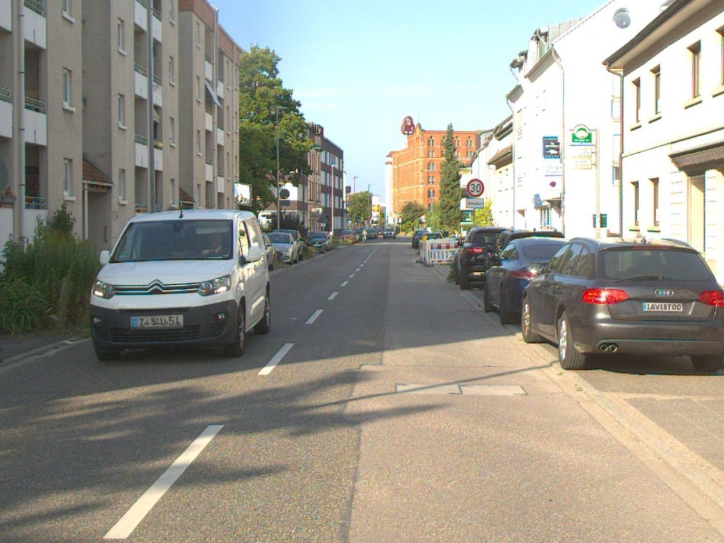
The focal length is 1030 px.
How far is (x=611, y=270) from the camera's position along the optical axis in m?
10.8

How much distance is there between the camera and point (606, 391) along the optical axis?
9.81 meters

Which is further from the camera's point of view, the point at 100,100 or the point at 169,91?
the point at 169,91

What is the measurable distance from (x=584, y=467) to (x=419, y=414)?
212 cm

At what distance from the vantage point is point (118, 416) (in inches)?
347

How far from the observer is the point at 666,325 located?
34.7ft

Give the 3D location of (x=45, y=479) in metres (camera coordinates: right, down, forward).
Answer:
(-1.96, 1.22, 6.55)

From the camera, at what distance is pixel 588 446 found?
291 inches

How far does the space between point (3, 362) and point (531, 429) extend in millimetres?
7330

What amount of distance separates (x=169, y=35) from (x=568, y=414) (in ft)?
142

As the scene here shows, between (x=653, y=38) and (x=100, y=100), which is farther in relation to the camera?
(x=100, y=100)

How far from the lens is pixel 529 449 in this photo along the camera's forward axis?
7.18m

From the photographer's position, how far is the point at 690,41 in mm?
26527

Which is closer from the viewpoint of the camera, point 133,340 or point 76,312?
point 133,340

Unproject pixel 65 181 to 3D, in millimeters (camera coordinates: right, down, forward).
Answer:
(-9379, -2734, 33119)

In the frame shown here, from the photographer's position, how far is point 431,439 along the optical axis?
7619 millimetres

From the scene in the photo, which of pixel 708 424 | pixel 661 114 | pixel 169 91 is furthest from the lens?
pixel 169 91

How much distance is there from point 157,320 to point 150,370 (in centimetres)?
84

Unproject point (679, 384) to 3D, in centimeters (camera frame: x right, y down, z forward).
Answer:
(316, 107, 1020)

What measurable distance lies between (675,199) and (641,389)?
1957 centimetres

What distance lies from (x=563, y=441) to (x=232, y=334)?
6.03 meters

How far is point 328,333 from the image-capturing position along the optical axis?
15134 mm

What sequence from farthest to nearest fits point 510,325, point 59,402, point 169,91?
point 169,91 → point 510,325 → point 59,402
